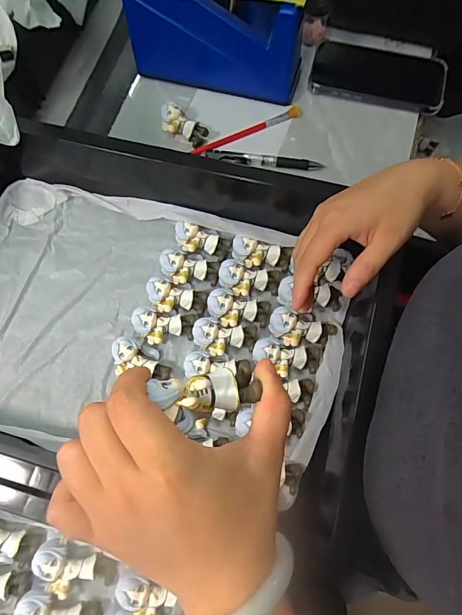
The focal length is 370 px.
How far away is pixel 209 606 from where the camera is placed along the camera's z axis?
146 mm

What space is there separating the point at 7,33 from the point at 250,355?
0.40 metres

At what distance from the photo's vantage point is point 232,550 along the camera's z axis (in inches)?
5.72

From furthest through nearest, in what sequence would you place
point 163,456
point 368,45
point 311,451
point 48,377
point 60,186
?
point 368,45 → point 60,186 → point 48,377 → point 311,451 → point 163,456

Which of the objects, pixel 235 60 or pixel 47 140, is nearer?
pixel 47 140

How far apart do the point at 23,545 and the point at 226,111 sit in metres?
0.52

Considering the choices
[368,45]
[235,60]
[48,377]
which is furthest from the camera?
[368,45]

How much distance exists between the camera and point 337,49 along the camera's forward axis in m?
0.52

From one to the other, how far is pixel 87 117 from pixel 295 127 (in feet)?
0.88

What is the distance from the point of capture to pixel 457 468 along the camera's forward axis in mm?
182

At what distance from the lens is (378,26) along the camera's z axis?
51.4cm

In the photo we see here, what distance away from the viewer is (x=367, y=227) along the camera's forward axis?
0.28 meters

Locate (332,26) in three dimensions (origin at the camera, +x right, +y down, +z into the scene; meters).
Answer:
(0.130, -0.360, 0.520)

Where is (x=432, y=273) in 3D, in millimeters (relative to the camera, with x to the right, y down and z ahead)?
(156, -23, 295)

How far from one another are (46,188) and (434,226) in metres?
0.41

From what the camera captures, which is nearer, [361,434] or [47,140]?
[361,434]

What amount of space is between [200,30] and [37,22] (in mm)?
172

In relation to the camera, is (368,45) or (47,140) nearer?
(47,140)

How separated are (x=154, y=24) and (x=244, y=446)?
1.566 ft

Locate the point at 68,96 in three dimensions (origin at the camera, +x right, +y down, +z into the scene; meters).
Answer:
(-0.214, -0.270, 0.497)

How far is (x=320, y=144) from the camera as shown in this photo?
0.47 m

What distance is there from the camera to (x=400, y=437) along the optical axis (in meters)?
0.22

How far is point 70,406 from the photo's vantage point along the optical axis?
0.35m
